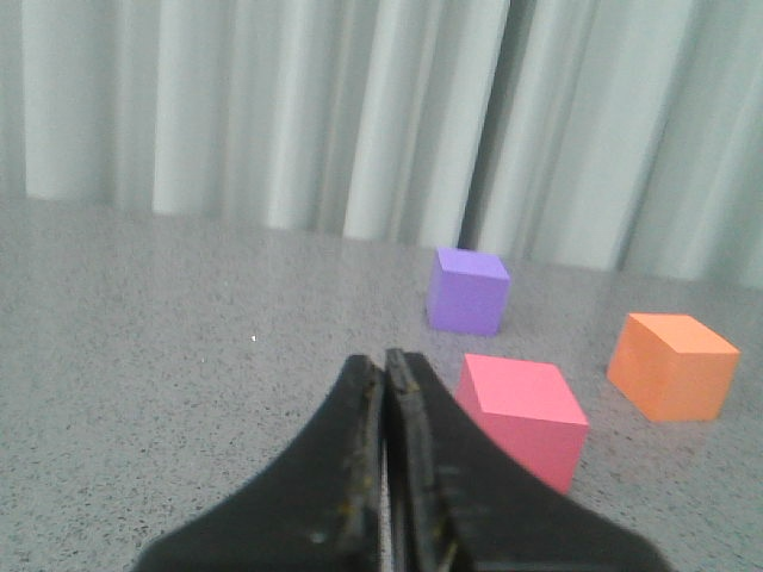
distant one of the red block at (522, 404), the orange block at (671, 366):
the orange block
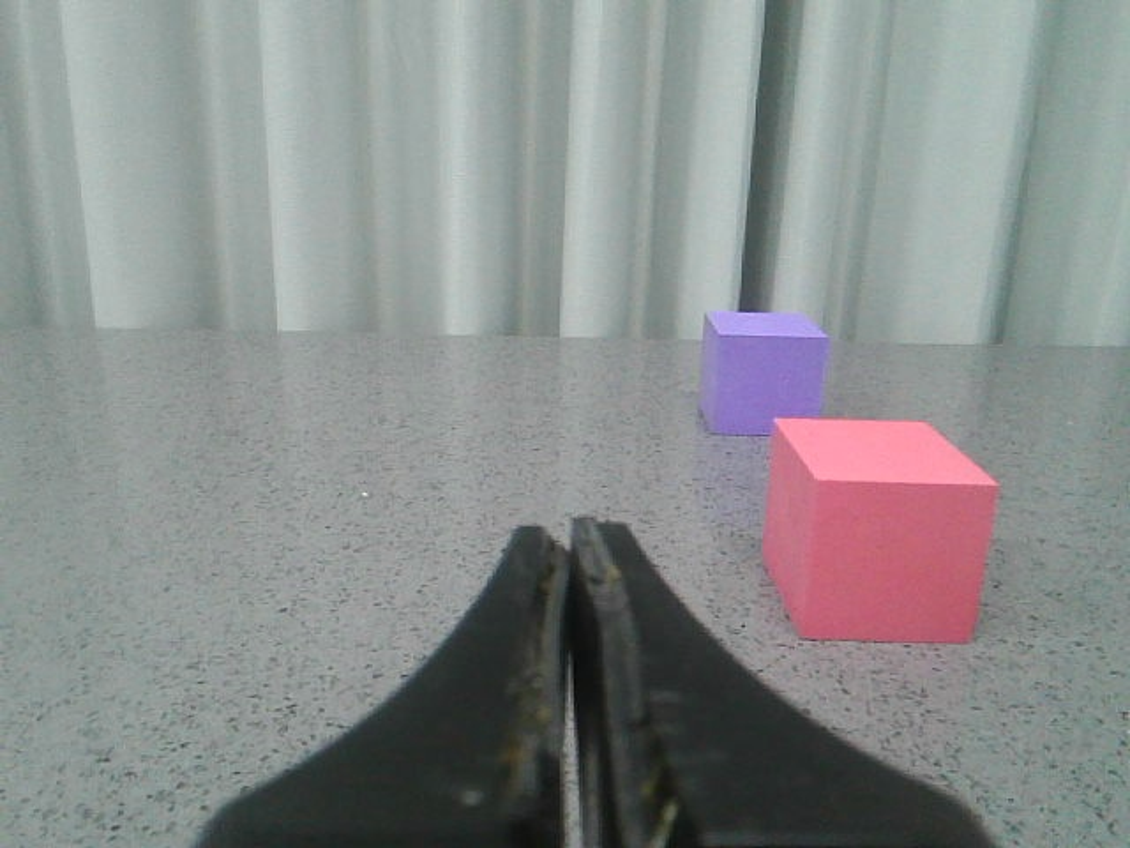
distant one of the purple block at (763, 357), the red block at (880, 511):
the purple block
